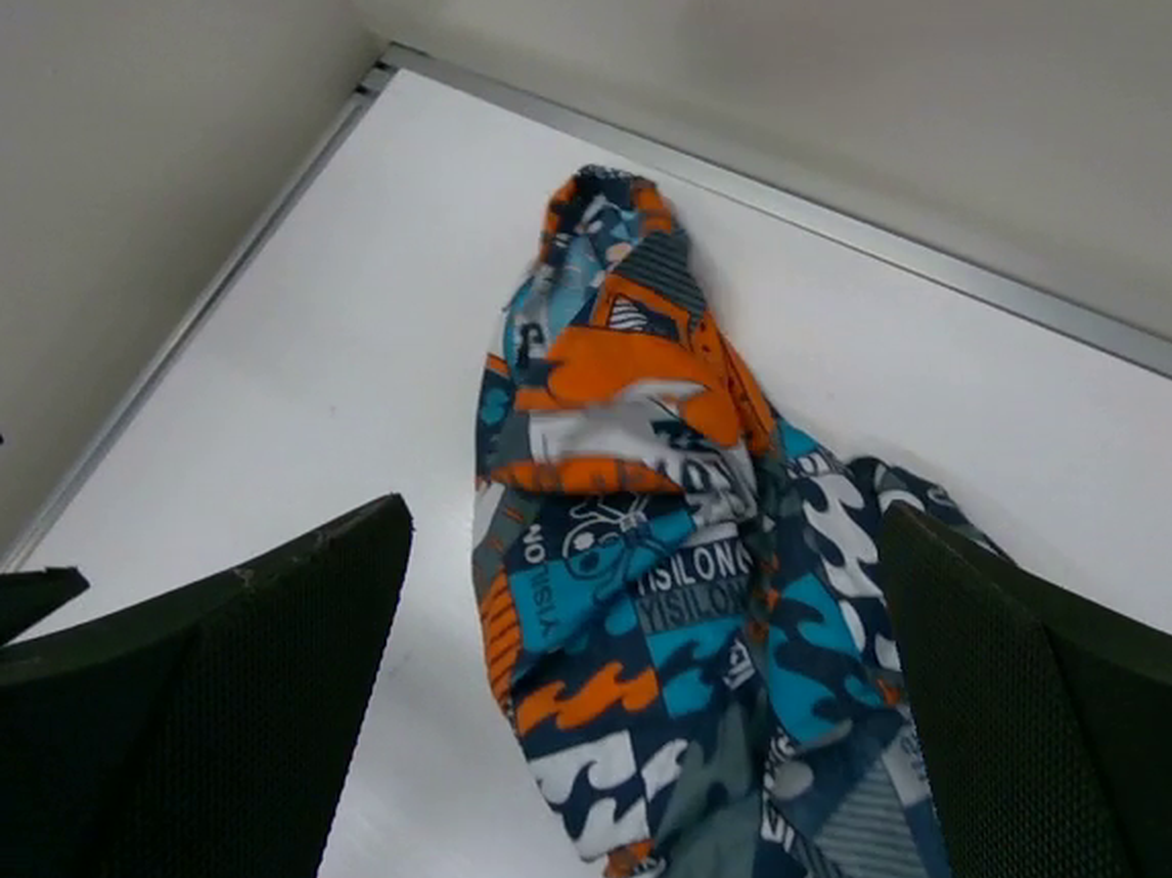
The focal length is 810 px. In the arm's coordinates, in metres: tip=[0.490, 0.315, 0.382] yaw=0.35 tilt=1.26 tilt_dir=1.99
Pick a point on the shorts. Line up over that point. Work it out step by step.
Shorts: pixel (686, 602)
Where the gripper would land: (773, 662)
Error right in the image ≈ -0.050 m
Error up in the image ≈ 0.035 m
Image right, in the arm's axes = (cos(yaw), sin(yaw)) = (cos(0.35), sin(0.35)) = (0.939, 0.343)
Image up, in the arm's axes = (-sin(yaw), cos(yaw)) = (-0.343, 0.939)
Move = error right × image right + error up × image up = -0.050 × (0.939, 0.343) + 0.035 × (-0.343, 0.939) = (-0.059, 0.016) m
New position = tip + move = (0.490, 0.315) + (-0.059, 0.016) = (0.431, 0.331) m
Distance to move = √((-0.059)² + 0.016²) = 0.061 m
Already lined up (within 0.02 m)? 0.061 ≥ 0.02, so no
